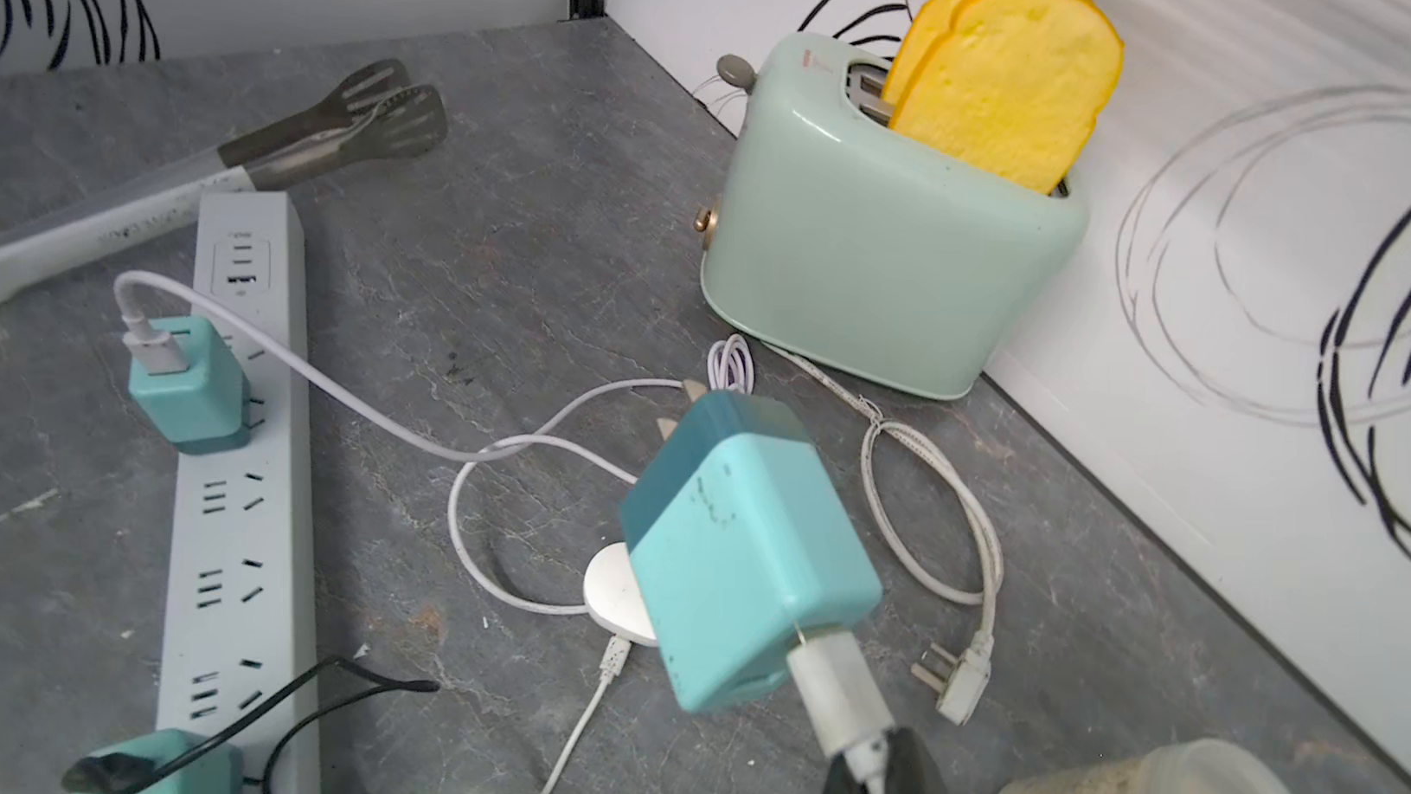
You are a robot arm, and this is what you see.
I'm wondering whether the two-tone teal charger at <748, 556> is less wide than 2 cm. Yes or no? no
Quick one: the power strip or the two-tone teal charger at <748, 556>, which is farther out from the camera? power strip
